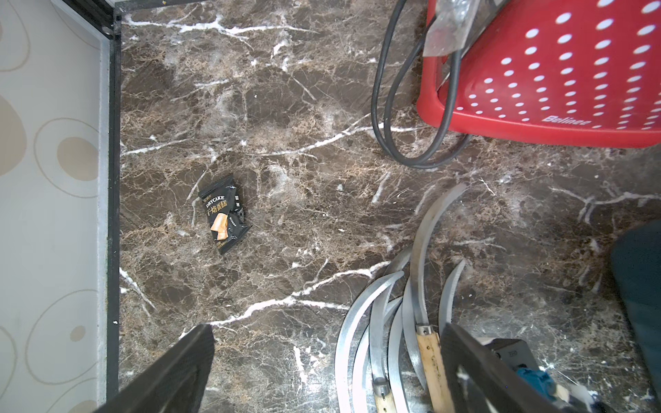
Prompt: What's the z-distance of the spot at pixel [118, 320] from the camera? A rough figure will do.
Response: 0.30 metres

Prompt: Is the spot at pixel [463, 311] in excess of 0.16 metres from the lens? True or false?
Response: true

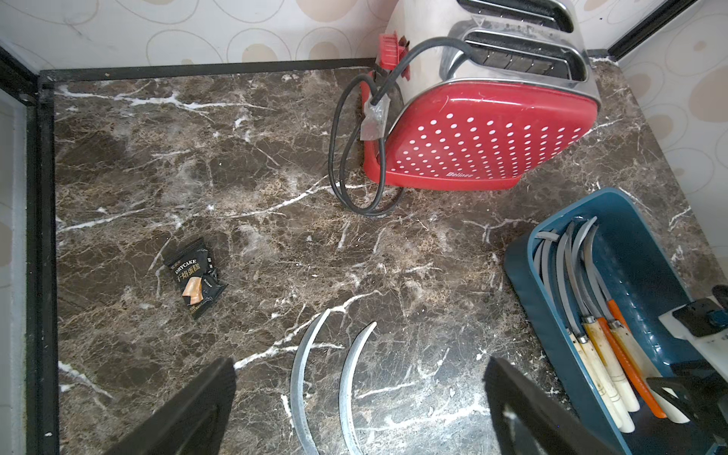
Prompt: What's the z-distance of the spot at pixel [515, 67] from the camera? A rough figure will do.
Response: 0.30 metres

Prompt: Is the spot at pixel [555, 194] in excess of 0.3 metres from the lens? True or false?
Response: true

